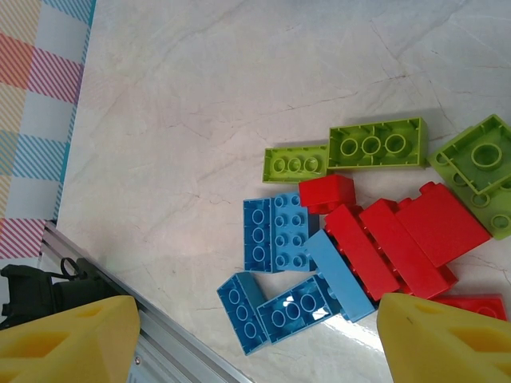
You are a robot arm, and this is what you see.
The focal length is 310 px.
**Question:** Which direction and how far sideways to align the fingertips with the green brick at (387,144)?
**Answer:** 90 mm right

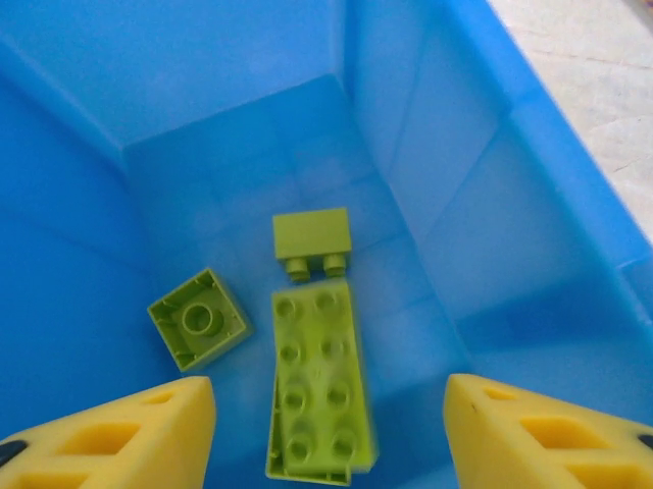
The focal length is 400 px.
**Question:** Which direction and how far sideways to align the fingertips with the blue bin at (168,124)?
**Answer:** 84 mm left

